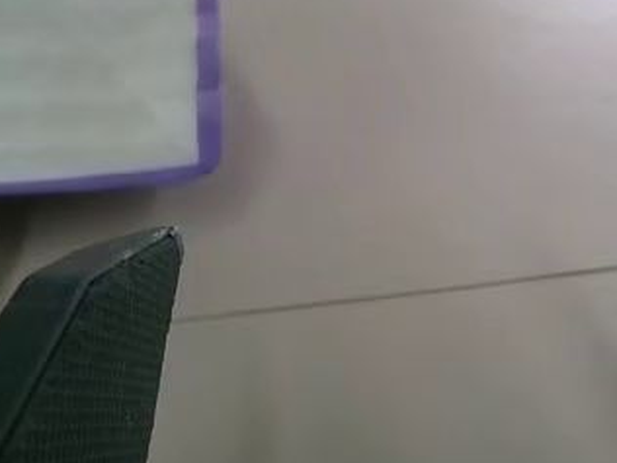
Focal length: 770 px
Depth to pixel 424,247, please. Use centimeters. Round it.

Depth: 20 cm.

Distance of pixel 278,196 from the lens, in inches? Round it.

I'd say 9 in.

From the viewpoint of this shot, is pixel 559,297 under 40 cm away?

Yes.

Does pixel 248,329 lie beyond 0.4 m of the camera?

No.

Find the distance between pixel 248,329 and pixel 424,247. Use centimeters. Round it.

Straight line: 5 cm.

